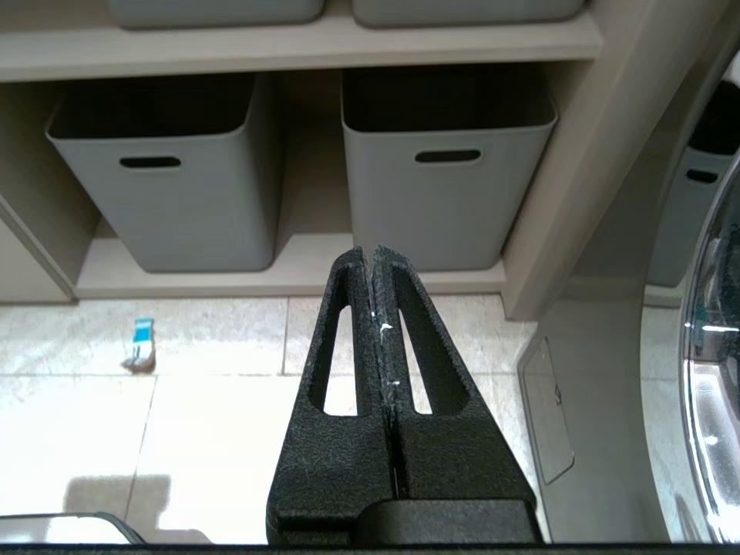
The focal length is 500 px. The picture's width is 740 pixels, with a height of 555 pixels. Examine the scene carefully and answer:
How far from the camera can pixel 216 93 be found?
0.856 m

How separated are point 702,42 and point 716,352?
264mm

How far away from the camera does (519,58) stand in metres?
0.514

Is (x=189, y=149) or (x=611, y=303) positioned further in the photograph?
(x=189, y=149)

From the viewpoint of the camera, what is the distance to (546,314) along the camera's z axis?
26.07 inches

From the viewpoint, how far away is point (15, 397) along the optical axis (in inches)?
28.95

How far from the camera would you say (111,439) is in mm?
704

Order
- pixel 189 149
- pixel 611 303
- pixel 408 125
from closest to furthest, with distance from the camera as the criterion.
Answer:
pixel 611 303 < pixel 189 149 < pixel 408 125

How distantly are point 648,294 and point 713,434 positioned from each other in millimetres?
120

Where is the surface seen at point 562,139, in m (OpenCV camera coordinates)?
(0.223, -0.162, 0.602)

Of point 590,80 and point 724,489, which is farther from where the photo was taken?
point 590,80

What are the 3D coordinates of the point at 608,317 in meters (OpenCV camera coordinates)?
(0.231, 0.039, 0.505)

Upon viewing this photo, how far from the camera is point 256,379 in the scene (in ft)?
2.516

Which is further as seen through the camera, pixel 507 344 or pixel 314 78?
pixel 314 78

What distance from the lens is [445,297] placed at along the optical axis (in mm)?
869

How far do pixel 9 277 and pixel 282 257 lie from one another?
0.439 m

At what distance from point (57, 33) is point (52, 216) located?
32.1 centimetres

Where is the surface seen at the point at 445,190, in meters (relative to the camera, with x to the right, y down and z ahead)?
(0.098, -0.115, 0.672)

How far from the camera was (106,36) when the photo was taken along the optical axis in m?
0.517

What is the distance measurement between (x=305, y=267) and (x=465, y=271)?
267 millimetres

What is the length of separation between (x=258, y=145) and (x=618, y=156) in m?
0.437

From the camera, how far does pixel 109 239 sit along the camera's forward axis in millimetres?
867

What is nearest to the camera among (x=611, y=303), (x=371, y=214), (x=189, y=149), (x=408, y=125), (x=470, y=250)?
(x=611, y=303)
